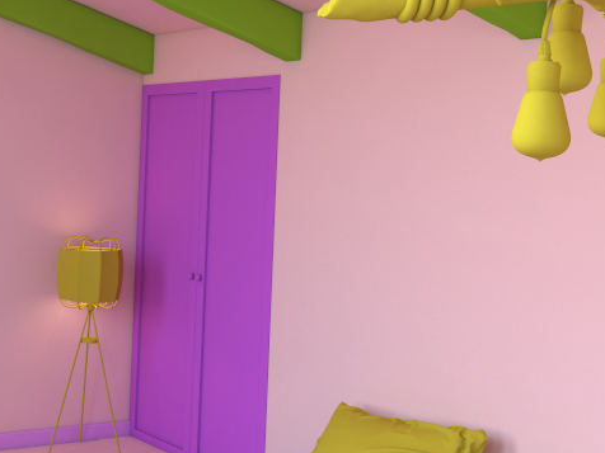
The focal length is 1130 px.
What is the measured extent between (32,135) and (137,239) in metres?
1.12

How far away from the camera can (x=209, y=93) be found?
7449mm

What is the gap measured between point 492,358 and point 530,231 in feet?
2.14

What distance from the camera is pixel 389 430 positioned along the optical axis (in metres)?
5.55

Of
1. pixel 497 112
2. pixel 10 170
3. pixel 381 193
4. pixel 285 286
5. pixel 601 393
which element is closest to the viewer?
pixel 601 393

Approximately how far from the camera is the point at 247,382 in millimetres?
7127

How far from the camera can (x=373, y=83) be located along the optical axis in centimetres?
618

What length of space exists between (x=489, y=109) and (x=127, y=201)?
3.43m

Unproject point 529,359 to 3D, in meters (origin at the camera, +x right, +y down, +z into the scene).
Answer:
(1.04, 0.61, 5.33)

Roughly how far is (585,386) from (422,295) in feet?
3.48

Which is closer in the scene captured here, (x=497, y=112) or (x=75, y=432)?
(x=497, y=112)

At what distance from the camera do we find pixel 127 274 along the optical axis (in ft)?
26.8

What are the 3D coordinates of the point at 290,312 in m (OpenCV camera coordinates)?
(-0.08, 0.51, 6.75)

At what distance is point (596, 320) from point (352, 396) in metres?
1.70

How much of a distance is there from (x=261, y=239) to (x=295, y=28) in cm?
132

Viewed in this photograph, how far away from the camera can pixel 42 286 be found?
7769 millimetres

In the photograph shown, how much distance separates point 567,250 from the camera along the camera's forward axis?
5.16 m

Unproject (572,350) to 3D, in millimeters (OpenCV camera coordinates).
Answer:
(1188, 547, 5141)

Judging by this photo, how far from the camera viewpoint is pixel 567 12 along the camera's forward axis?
2.22 metres

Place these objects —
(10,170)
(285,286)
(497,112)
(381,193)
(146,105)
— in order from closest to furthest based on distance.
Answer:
1. (497,112)
2. (381,193)
3. (285,286)
4. (10,170)
5. (146,105)

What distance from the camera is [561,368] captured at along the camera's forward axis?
5189 millimetres

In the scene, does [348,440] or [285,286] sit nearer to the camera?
[348,440]

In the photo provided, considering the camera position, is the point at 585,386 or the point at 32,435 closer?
the point at 585,386
